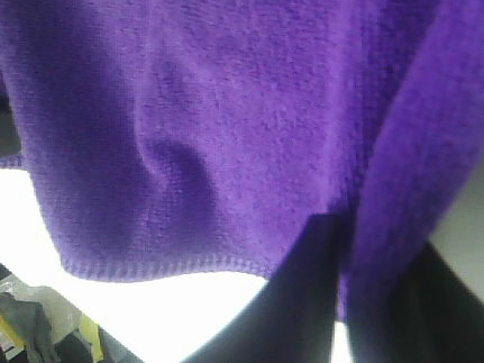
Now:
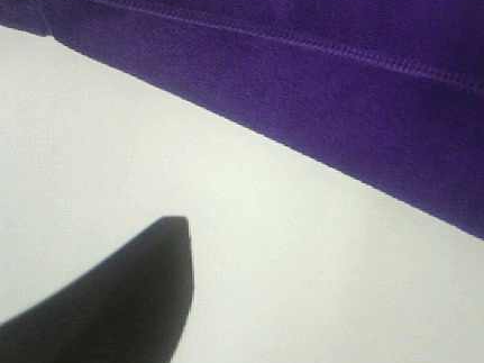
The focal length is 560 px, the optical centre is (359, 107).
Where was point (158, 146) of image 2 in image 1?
out of view
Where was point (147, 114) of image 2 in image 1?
out of view
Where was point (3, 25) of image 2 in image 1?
out of view
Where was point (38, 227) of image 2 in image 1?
out of view
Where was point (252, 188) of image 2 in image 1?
out of view
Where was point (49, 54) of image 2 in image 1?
out of view
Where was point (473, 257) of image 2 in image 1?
out of view
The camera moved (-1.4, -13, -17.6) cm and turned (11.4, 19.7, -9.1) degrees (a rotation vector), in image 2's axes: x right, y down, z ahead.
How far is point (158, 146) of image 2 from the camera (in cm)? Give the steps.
Match in image 1: out of view, so can't triangulate
Depth by eye ≈ 27.9 cm
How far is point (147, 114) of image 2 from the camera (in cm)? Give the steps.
Match in image 1: out of view, so can't triangulate
Depth by eye ≈ 27.8 cm
